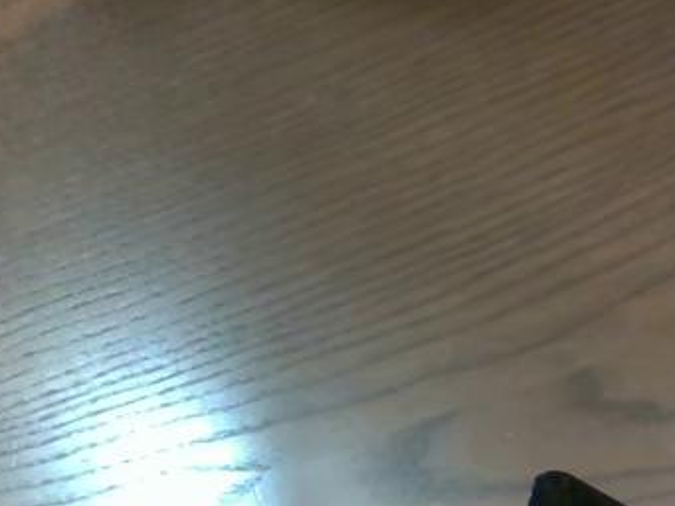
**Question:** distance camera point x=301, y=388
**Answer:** Estimated at 245mm.

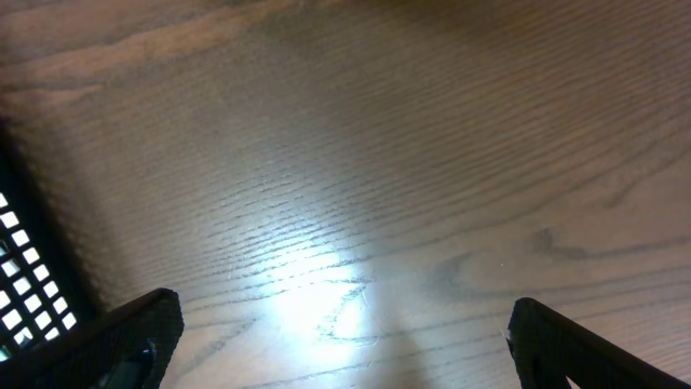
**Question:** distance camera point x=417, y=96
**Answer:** Estimated at 215mm.

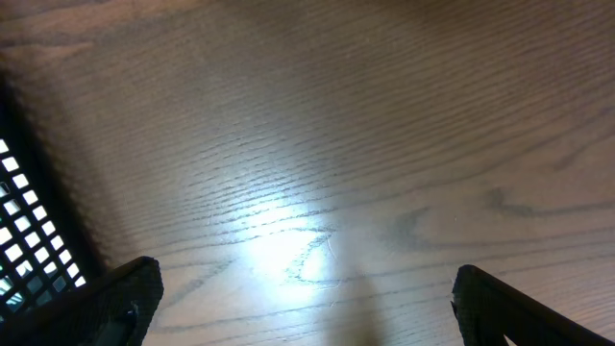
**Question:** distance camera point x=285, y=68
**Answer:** Estimated at 207mm.

